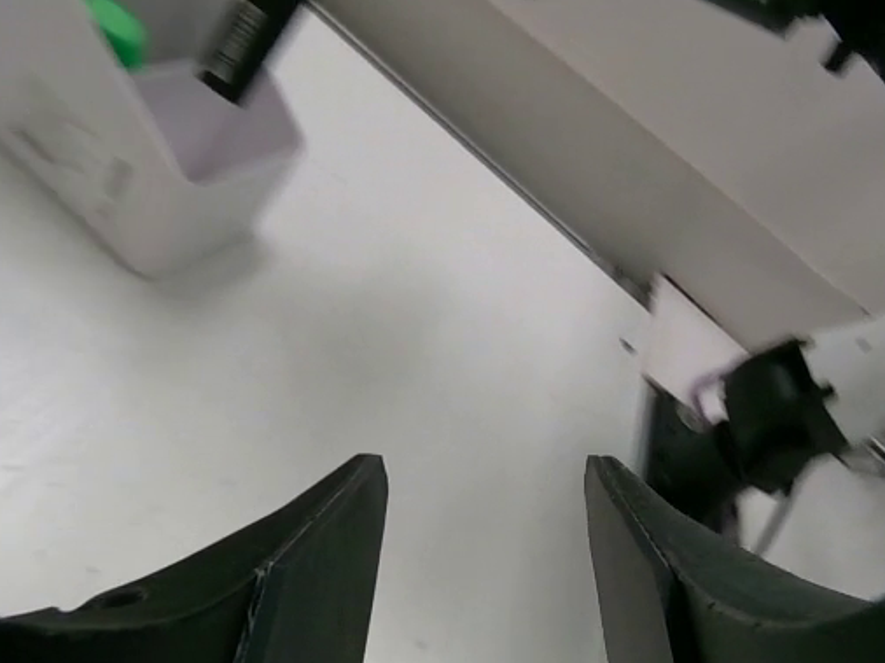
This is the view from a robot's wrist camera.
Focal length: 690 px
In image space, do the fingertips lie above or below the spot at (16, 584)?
The fingertips appear above the spot at (16, 584) in the picture.
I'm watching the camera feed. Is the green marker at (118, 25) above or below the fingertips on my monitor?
The green marker at (118, 25) appears above the fingertips in the frame.
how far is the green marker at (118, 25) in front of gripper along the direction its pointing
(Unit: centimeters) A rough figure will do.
Approximately 23 cm.
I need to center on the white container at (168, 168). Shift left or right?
Hmm, left.
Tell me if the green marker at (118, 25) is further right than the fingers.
No.
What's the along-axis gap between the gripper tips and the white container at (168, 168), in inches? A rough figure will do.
That'd be 7 in.
